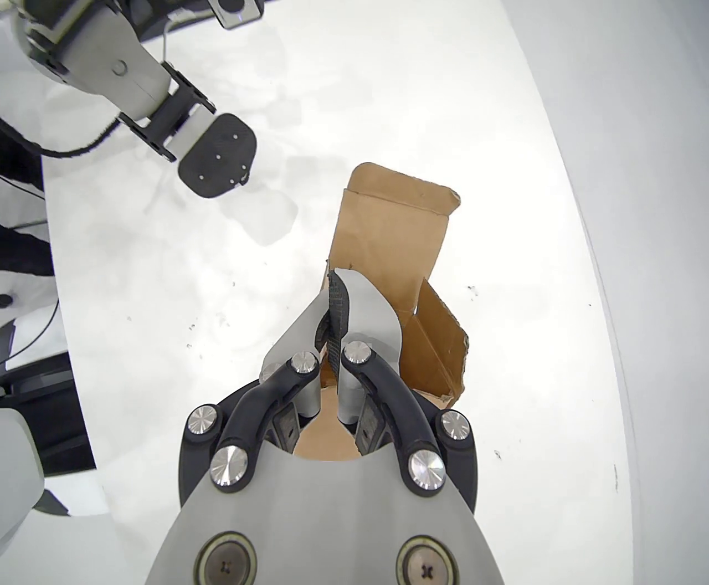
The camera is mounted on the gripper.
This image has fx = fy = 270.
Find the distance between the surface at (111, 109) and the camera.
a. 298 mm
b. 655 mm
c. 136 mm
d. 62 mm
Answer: a. 298 mm
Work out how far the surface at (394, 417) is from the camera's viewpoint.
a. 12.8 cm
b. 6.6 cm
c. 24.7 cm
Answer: b. 6.6 cm
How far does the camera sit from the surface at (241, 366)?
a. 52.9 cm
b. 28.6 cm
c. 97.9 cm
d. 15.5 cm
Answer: b. 28.6 cm
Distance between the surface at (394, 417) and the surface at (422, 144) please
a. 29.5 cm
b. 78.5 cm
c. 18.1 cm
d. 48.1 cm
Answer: a. 29.5 cm
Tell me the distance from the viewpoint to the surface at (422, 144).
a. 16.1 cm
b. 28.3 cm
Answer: b. 28.3 cm
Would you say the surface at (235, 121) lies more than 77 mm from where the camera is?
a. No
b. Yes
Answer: b. Yes
